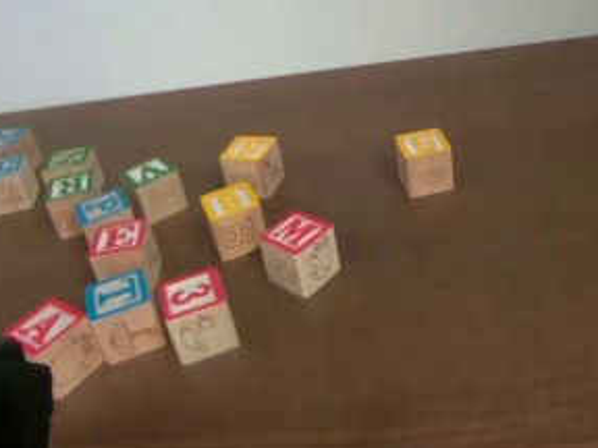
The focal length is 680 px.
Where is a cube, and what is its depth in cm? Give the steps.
Position in the image: (125, 320)
Opposite edges: (110, 278), (136, 355)
Size in the image = √((136 − 110)² + (355 − 278)²) = 81 px
True size ≈ 4.1 cm
Depth = focal length × true size / size in the image = 680 × 4.1 / 81 = 34.4 cm
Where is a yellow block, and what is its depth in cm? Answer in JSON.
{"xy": [227, 202], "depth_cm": 40.0}
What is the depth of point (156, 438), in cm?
29.7
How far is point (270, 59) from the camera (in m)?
0.625
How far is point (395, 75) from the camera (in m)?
0.602
